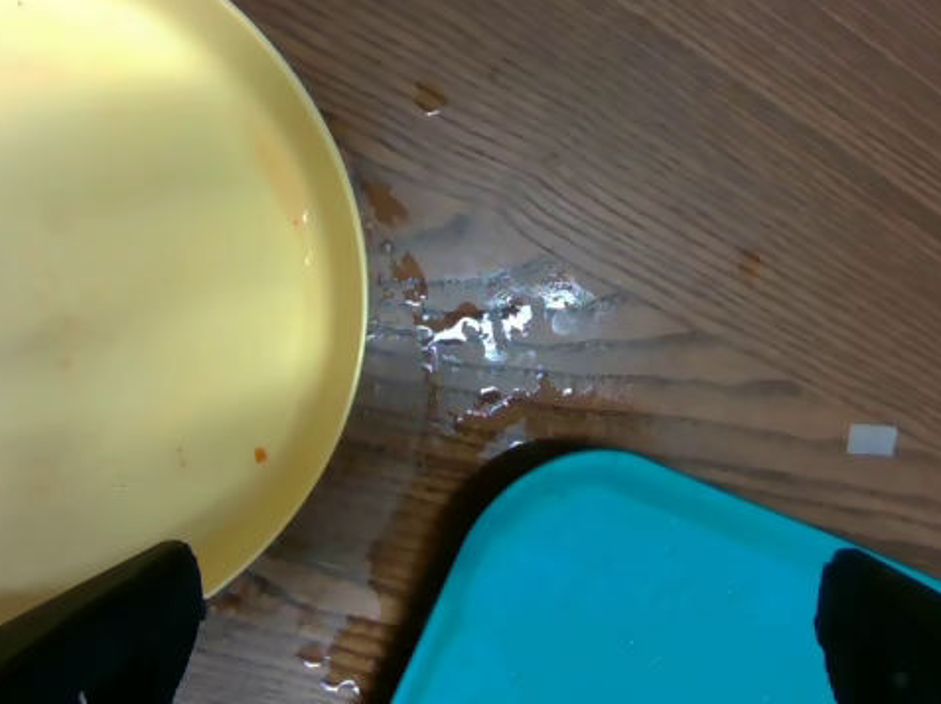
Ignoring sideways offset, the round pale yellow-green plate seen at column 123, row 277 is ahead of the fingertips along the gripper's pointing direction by 92mm.
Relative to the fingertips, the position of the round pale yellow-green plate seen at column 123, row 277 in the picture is higher.
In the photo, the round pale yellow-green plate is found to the left of the gripper.
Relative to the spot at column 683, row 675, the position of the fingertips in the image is higher.
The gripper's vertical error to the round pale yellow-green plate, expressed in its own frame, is 15mm up.
